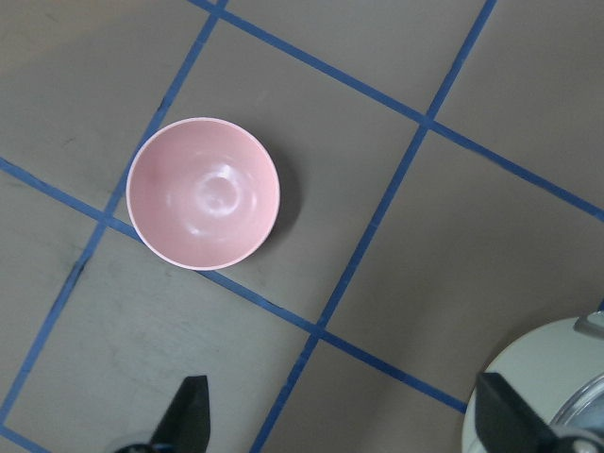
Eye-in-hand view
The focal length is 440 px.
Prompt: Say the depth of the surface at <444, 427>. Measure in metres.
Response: Estimated at 0.45 m.

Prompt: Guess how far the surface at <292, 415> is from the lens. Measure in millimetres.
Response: About 455 mm from the camera.

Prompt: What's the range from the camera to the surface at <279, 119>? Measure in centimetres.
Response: Roughly 47 cm from the viewpoint.

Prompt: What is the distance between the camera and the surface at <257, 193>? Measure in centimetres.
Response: Approximately 46 cm.

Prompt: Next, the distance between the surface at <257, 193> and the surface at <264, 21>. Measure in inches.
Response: roughly 7 in

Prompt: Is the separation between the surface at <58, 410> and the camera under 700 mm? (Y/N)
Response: Y

